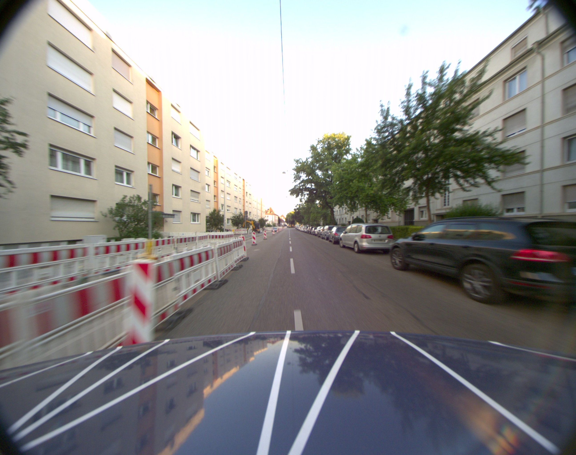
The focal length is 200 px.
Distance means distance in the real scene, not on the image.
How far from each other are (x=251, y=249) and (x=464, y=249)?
13590 mm

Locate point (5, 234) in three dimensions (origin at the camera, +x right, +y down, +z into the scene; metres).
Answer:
(-13.00, 0.22, 9.27)

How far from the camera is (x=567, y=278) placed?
3.18 meters

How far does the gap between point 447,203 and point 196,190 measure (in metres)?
29.7

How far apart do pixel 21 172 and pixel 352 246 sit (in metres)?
17.1

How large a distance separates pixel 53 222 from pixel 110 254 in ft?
28.6

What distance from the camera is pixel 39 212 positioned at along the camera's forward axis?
10.5 meters

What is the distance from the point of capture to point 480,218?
13.9 m

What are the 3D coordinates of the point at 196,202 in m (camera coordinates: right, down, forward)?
(-11.84, -3.52, 25.91)

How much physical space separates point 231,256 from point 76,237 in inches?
458

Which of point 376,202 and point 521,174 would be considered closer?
point 521,174

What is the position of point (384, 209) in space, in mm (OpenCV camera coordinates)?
(10326, -2187, 21885)

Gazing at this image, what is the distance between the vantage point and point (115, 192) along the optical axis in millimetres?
14667

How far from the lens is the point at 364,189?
2080 cm

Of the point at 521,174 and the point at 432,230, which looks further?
the point at 521,174

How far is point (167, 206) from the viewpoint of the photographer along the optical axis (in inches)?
803

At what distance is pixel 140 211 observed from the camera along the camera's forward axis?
46.1ft

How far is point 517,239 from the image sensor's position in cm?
355

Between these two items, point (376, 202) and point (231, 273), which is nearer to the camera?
point (231, 273)

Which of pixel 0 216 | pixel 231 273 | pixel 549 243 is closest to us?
pixel 549 243

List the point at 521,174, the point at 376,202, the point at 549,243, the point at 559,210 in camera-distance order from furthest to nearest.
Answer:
the point at 376,202, the point at 521,174, the point at 559,210, the point at 549,243

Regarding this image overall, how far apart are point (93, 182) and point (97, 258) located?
35.7ft

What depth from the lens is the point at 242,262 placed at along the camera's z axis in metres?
9.55
